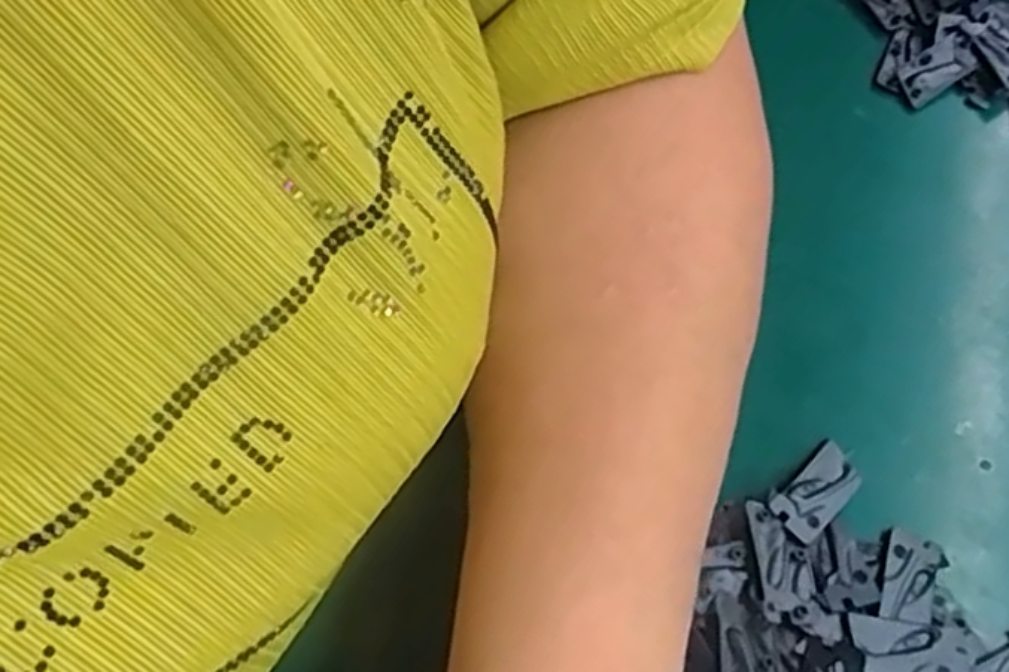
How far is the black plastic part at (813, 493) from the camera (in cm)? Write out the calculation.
Edge pixels: (848, 462), (783, 528)
Real size ≈ 2.9 cm
Size in the image = √((848 - 783)² + (528 - 462)²) = 93 px
Focal length ≈ 940 px
Distance from the camera = focal length × real size / size in the image = 940 × 2.9 / 93 = 29.3 cm
